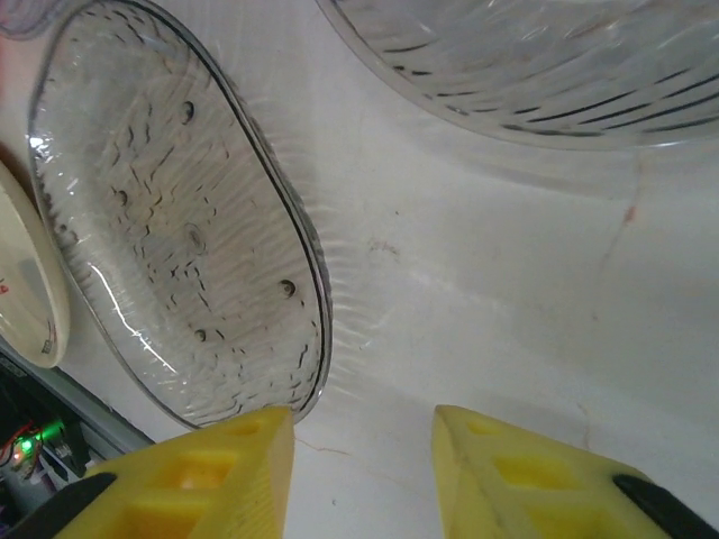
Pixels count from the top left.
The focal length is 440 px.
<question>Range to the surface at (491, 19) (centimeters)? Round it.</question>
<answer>8 centimeters</answer>
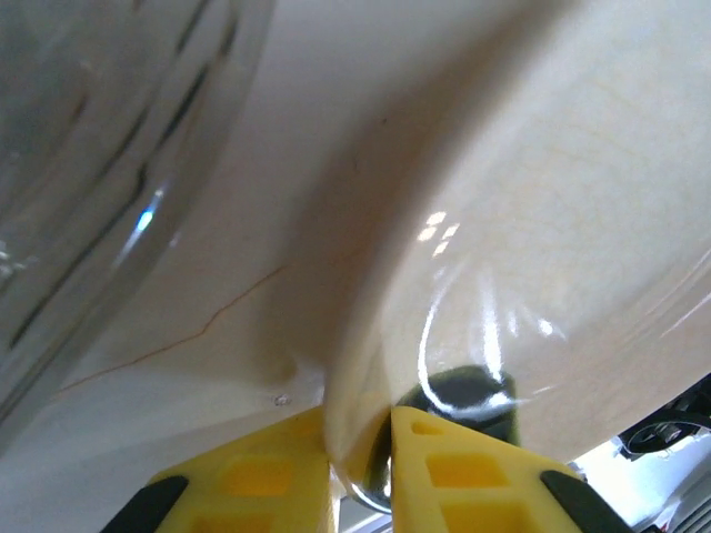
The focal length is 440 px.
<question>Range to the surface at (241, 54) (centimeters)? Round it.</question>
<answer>5 centimeters</answer>
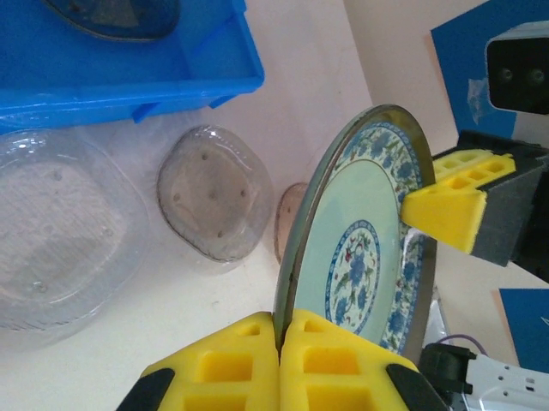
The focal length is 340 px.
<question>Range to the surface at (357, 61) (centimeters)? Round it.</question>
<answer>69 centimeters</answer>
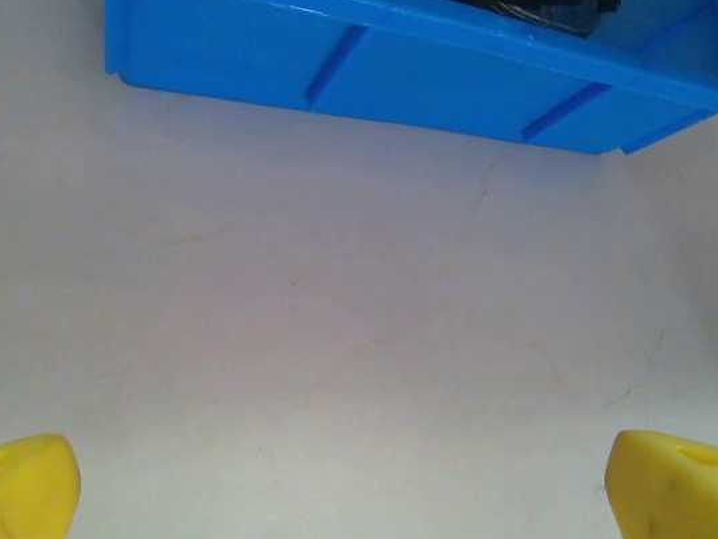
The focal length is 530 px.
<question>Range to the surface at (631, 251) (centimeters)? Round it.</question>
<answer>38 centimeters</answer>
